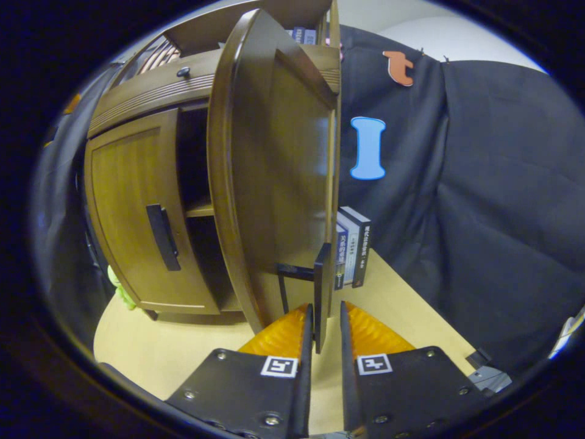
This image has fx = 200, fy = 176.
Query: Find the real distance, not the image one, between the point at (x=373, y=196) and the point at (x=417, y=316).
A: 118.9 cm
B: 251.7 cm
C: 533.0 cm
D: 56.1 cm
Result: D: 56.1 cm
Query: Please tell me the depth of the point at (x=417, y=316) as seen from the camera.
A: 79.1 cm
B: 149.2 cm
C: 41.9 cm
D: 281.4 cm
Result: C: 41.9 cm
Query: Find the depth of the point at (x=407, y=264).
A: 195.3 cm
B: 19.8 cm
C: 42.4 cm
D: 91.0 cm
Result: D: 91.0 cm
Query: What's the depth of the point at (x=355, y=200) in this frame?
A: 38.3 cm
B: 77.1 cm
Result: B: 77.1 cm
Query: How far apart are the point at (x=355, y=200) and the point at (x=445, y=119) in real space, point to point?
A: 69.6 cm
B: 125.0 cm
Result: A: 69.6 cm
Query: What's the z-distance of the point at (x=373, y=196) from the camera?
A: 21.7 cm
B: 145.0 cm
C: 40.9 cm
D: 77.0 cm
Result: D: 77.0 cm
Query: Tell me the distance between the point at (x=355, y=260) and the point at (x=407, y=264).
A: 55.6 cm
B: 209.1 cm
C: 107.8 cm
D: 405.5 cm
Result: A: 55.6 cm
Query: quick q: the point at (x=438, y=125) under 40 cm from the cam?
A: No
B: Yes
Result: A: No
